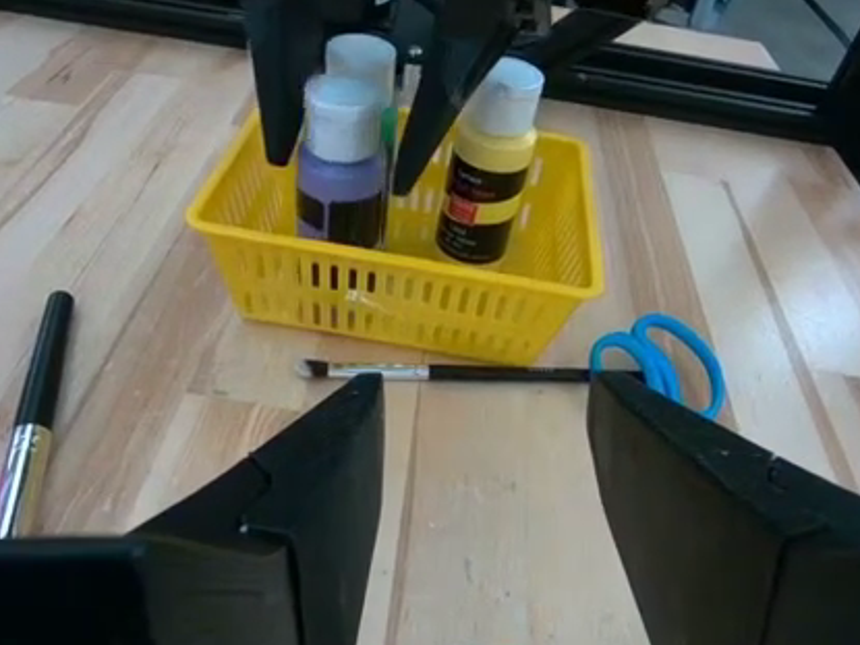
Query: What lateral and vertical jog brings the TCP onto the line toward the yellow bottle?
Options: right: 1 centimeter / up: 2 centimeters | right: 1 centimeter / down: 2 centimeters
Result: right: 1 centimeter / up: 2 centimeters
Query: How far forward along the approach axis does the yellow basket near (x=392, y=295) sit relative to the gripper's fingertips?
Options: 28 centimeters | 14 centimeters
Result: 14 centimeters
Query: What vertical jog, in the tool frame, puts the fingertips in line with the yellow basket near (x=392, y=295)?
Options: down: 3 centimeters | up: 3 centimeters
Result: down: 3 centimeters
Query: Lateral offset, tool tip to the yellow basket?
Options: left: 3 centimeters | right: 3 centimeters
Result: left: 3 centimeters
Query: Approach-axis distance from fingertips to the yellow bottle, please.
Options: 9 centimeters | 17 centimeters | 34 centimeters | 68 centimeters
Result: 17 centimeters
